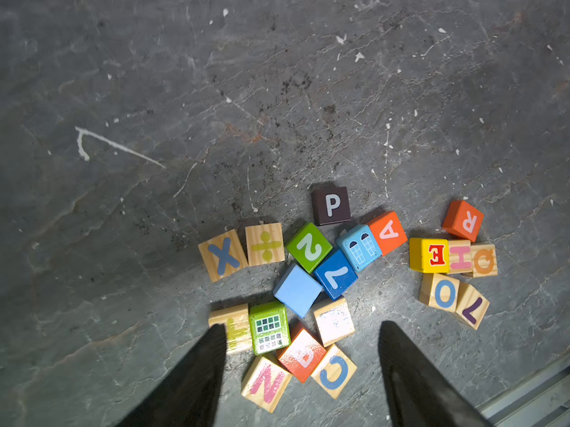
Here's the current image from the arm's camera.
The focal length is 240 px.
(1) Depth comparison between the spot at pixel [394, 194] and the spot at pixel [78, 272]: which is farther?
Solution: The spot at pixel [394, 194]
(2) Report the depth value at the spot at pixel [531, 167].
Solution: 0.255 meters
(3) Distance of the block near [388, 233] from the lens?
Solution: 0.211 meters
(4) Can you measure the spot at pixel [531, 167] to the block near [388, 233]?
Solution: 0.211 meters
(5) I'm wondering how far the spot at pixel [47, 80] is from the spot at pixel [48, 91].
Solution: 0.009 meters
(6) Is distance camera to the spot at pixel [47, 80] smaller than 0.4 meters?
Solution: Yes
